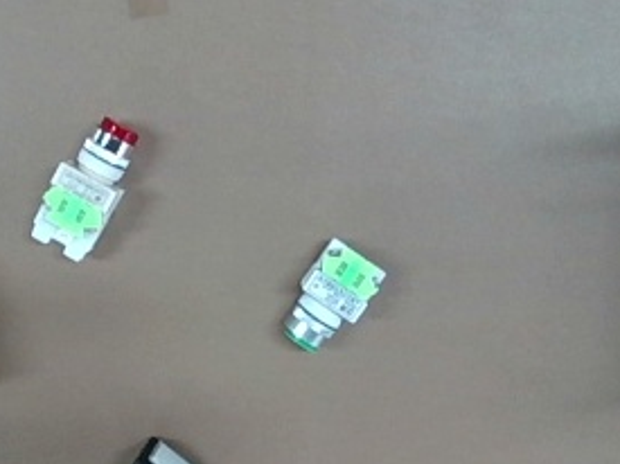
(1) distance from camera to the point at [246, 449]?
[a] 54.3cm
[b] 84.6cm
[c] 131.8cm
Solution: a
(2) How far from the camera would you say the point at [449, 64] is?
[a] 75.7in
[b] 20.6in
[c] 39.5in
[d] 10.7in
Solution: b
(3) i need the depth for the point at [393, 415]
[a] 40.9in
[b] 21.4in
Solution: b
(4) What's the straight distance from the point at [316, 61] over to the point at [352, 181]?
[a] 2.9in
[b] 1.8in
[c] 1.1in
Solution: a
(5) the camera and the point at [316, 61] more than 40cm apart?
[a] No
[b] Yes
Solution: b
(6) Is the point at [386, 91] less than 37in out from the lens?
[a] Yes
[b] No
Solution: a
